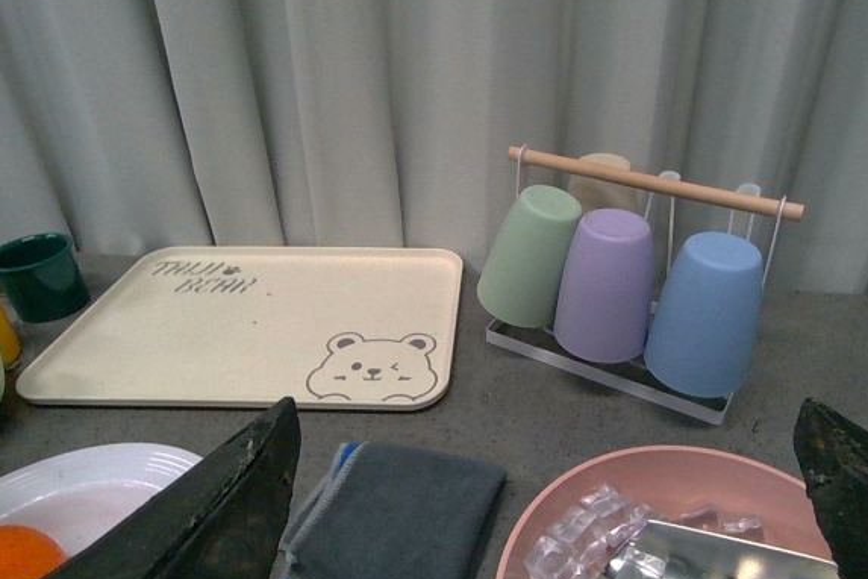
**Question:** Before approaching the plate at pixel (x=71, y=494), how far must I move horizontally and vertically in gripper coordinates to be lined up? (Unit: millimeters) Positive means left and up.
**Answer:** [288, -258]

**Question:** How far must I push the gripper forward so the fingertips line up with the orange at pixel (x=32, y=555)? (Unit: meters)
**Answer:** 0.135

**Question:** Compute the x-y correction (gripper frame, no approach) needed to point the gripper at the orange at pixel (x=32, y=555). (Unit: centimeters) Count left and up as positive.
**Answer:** [26.1, -23.1]

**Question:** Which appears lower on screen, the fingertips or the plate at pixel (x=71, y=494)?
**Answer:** the plate at pixel (x=71, y=494)

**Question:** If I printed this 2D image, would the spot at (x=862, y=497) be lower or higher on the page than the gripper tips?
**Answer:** lower

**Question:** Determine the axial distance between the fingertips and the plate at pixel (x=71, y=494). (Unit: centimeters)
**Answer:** 19.9

